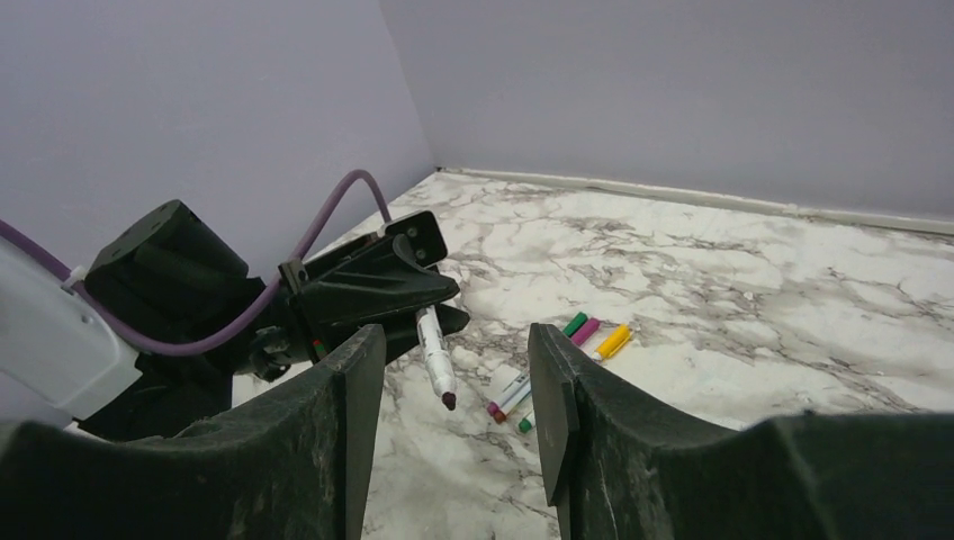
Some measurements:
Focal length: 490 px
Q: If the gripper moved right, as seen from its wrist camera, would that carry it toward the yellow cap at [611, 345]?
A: yes
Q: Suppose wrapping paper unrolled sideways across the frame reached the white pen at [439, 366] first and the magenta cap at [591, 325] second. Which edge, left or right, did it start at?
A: left
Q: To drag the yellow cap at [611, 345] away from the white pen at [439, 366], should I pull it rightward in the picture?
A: yes
